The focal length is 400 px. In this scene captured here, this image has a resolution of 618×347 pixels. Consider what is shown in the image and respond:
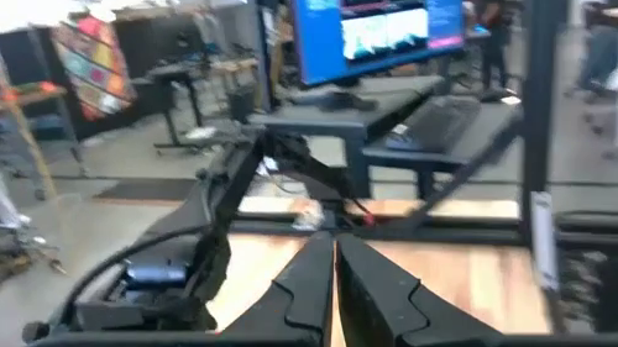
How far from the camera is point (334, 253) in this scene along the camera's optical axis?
9.2cm

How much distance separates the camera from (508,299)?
23.24 inches

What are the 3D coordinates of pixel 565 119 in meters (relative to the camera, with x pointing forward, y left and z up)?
(3.843, -2.427, 0.515)

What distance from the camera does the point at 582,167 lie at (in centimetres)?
290.1

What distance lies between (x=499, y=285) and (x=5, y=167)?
5195 millimetres

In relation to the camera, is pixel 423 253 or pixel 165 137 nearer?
pixel 423 253

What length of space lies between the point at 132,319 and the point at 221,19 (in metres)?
5.371

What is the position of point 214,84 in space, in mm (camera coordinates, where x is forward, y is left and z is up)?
(5482, 1301, 1220)

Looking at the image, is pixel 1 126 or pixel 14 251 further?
pixel 1 126

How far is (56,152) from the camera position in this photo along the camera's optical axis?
4501 millimetres

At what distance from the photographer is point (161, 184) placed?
3750 mm

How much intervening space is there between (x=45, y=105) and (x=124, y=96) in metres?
1.588

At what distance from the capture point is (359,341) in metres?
0.080

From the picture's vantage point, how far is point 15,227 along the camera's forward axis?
3.030m

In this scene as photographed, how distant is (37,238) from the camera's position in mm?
3016

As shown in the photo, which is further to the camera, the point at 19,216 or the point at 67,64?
the point at 67,64

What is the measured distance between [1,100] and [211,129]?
6.913 feet

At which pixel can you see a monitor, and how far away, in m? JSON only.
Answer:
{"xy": [375, 10], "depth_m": 1.185}
